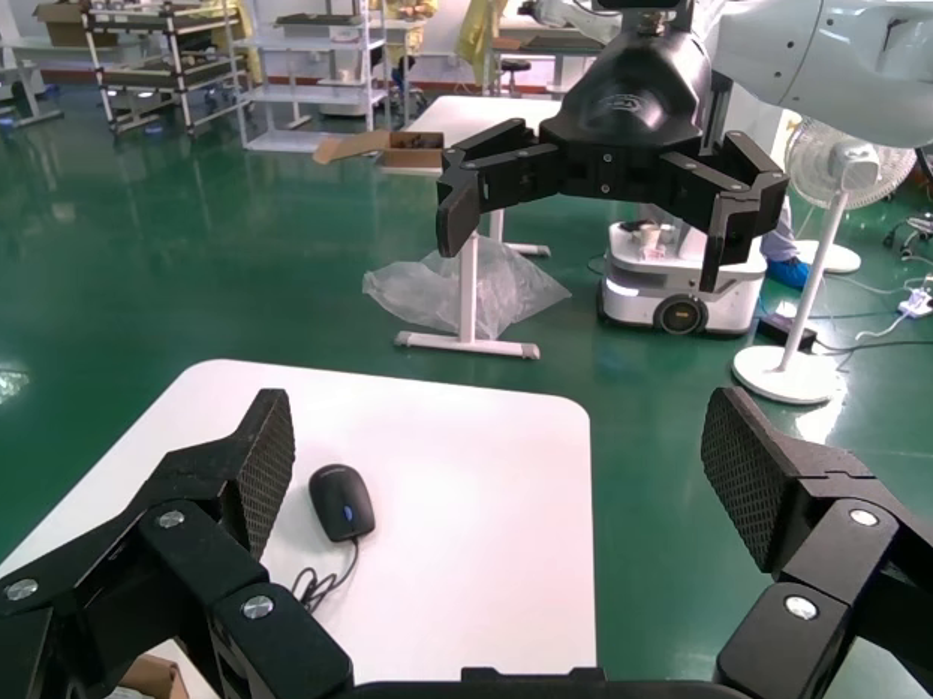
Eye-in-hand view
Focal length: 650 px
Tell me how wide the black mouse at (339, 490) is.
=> 5.5 centimetres.
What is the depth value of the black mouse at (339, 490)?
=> 65.9 centimetres.
